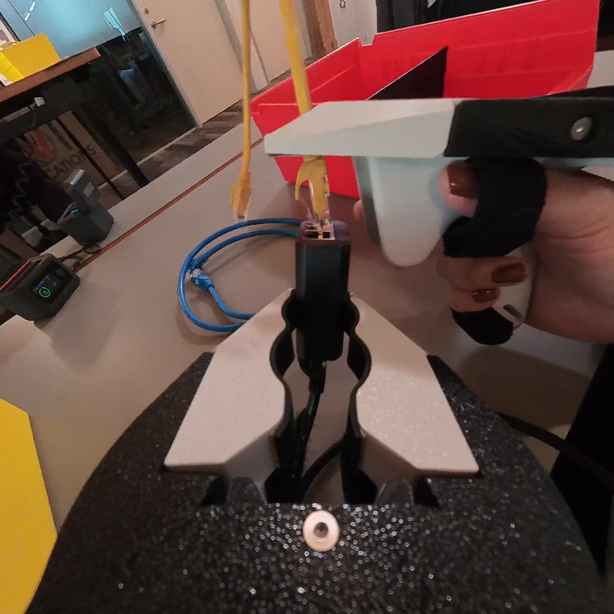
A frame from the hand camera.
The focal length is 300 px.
### Tell me the distance between the camera and point (480,461). Use a full sentence.
The camera is separated from point (480,461) by 6.1 cm.

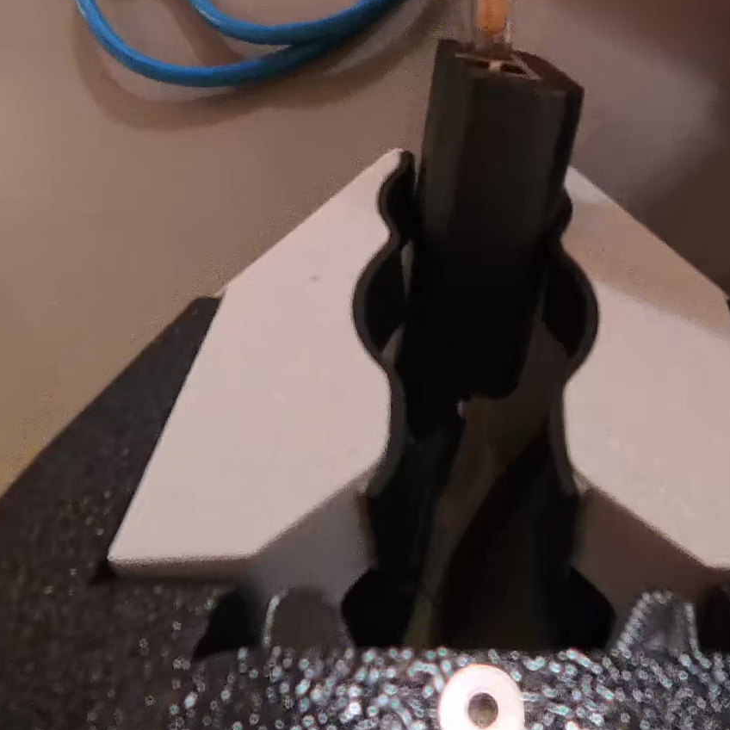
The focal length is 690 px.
### Tell me the distance between the camera and point (205,234). Use a full sentence.
The camera is separated from point (205,234) by 19.9 cm.

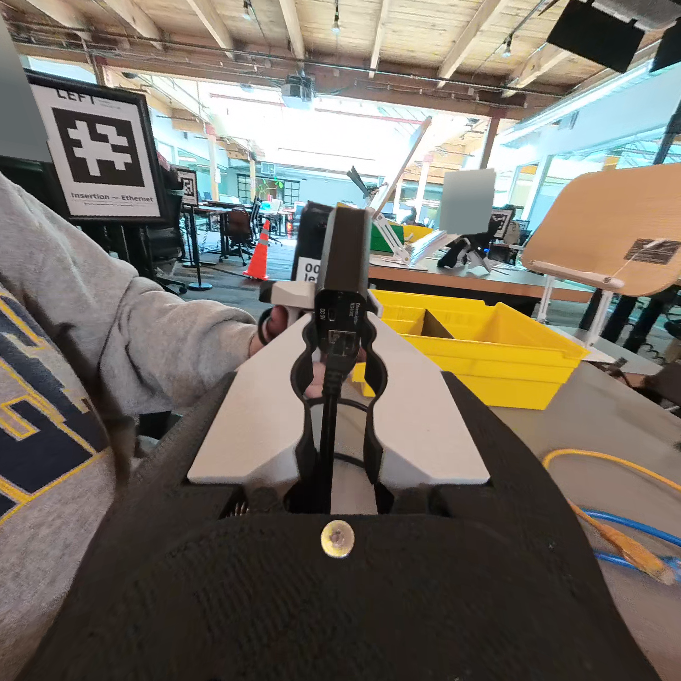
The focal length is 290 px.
### Tell me the distance between the camera and the yellow bin at (479,353). Use a full sentence.
The camera is separated from the yellow bin at (479,353) by 36.2 cm.

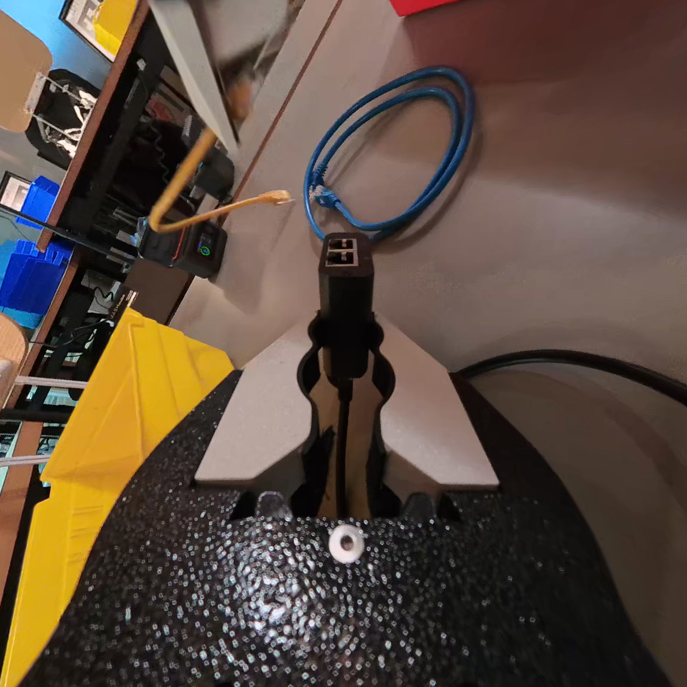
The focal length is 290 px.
### Tell me the distance between the camera and the small black switch at (344,293). Use a full sentence.
The camera is separated from the small black switch at (344,293) by 11.0 cm.

